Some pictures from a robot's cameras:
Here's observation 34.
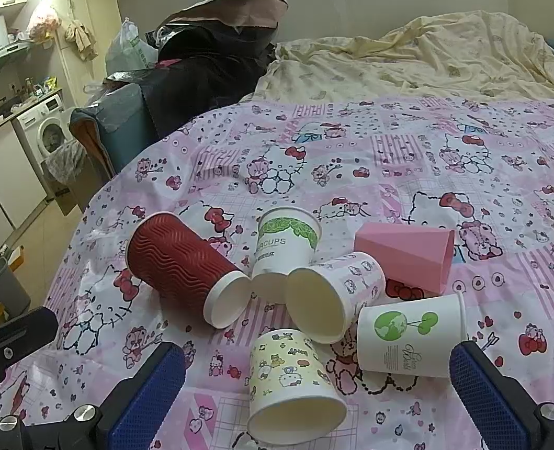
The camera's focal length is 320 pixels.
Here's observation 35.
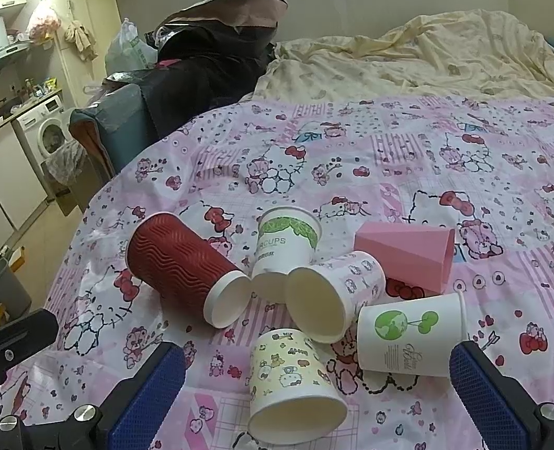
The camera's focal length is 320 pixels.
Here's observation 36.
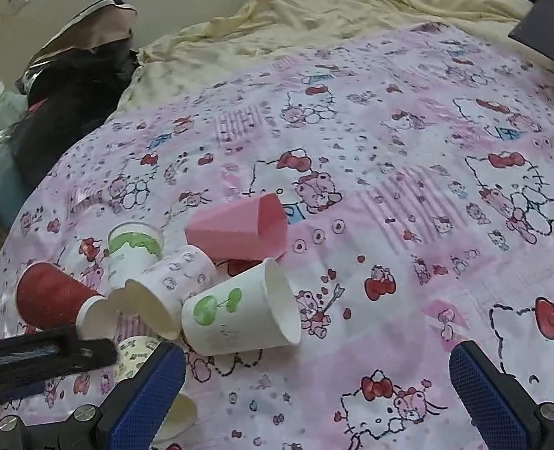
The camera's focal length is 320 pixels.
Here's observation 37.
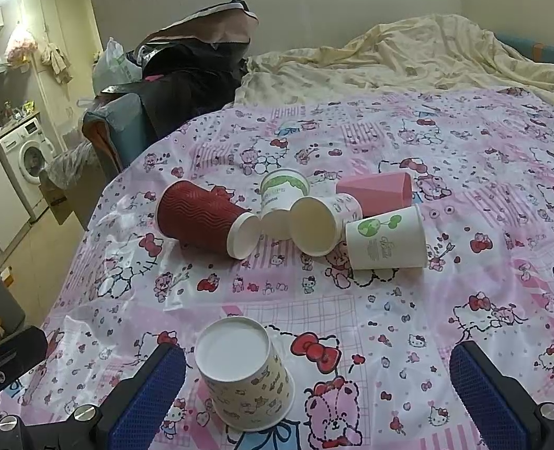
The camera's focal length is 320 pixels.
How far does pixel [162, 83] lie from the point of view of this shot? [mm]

886

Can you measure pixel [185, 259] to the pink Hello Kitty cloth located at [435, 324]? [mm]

325

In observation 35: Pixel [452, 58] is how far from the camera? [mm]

988

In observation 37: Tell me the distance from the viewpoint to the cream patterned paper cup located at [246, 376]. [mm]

182

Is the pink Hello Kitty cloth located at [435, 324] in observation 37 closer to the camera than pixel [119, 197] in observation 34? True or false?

True

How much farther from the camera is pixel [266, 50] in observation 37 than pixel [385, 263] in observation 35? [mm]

1300

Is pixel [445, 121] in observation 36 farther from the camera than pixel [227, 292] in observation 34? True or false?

True

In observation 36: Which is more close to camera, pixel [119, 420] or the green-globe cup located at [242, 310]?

pixel [119, 420]

